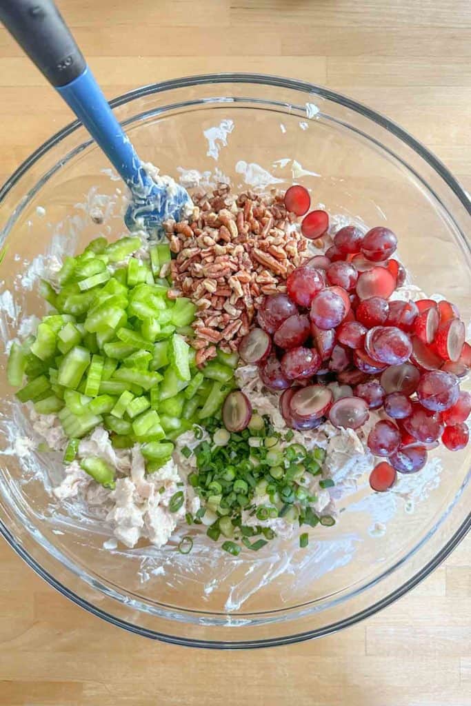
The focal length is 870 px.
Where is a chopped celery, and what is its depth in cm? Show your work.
Location: (179, 356)
Edges: (174, 333), (184, 380)
Apparent span = √((184 − 174)² + (380 − 333)²) = 48 px
Real span ≈ 2.3 cm
Depth = focal length × real span / apparent span = 870 × 2.3 / 48 = 41.7 cm
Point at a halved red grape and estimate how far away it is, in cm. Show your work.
Location: (388, 345)
Edges: (365, 337), (411, 351)
Apparent span = √((411 − 365)² + (351 − 337)²) = 48 px
Real span ≈ 2.2 cm
Depth = focal length × real span / apparent span = 870 × 2.2 / 48 = 39.9 cm
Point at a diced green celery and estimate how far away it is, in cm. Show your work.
Location: (137, 377)
Edges: (113, 374), (159, 380)
Apparent span = √((159 − 113)² + (380 − 374)²) = 46 px
Real span ≈ 2.2 cm
Depth = focal length × real span / apparent span = 870 × 2.2 / 46 = 41.6 cm
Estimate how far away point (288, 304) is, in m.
0.408
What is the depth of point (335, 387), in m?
0.416
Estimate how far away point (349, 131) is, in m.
0.449
